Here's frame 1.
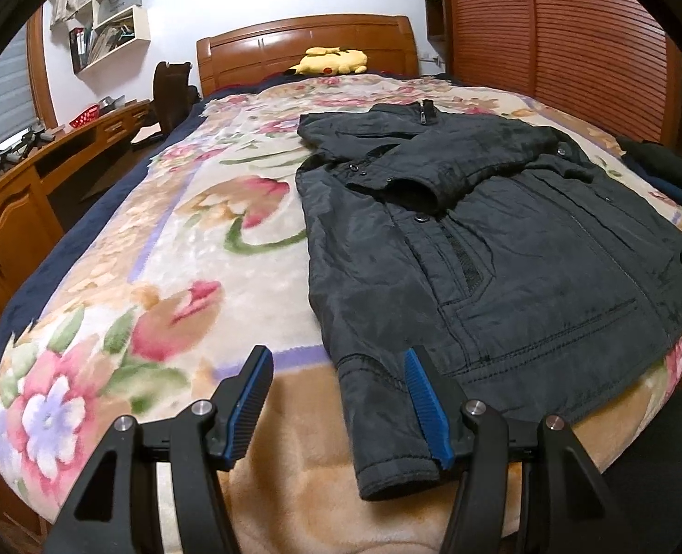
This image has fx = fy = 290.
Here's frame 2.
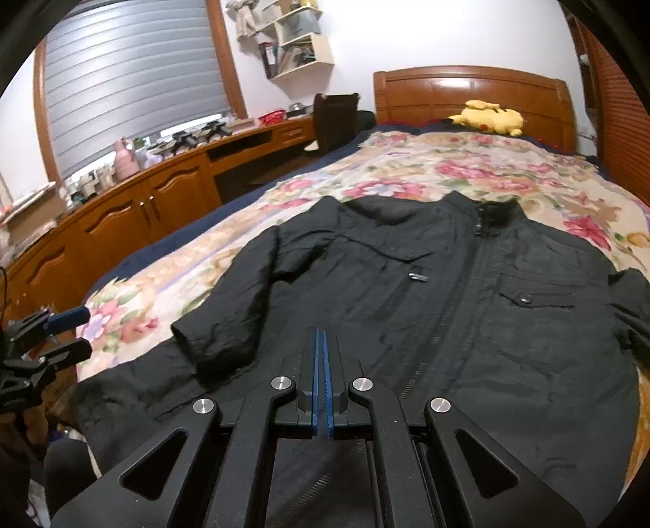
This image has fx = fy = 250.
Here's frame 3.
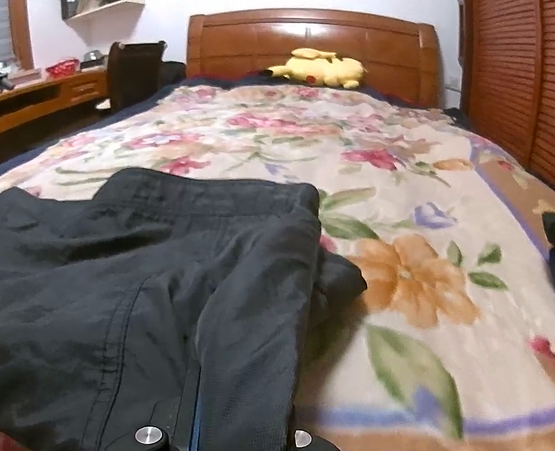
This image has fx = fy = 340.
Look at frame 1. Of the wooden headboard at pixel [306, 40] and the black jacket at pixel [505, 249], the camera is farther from the wooden headboard.
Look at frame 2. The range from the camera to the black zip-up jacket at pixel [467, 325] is 22.1cm.
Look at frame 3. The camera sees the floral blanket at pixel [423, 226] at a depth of 43.1cm.
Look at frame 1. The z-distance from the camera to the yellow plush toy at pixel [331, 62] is 129.7cm.
